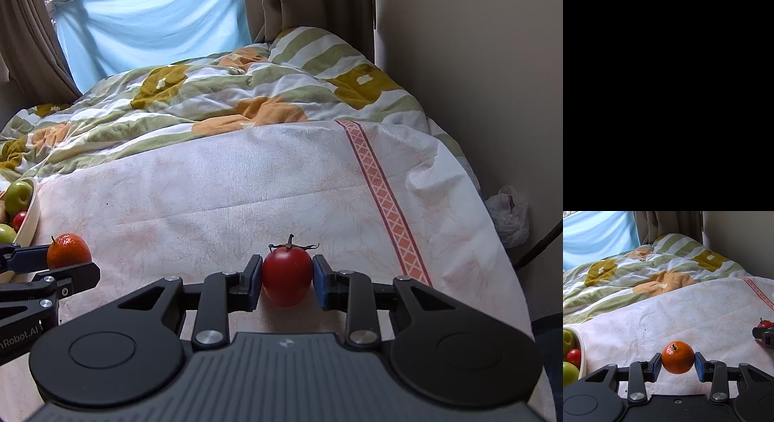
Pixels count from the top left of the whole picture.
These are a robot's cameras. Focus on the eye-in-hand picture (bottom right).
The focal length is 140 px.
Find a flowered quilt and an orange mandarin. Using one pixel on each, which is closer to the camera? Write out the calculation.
Flowered quilt: at (635, 273), depth ≈ 68.4 cm
Orange mandarin: at (677, 357), depth ≈ 13.3 cm
Comparison: 13.3 < 68.4
Closer: orange mandarin
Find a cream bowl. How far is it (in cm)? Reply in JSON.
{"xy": [583, 353], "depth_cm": 17.1}
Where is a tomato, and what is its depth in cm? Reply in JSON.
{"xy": [765, 323], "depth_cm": 19.8}
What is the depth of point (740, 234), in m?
0.769
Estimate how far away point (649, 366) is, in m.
0.109
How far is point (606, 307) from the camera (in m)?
0.559
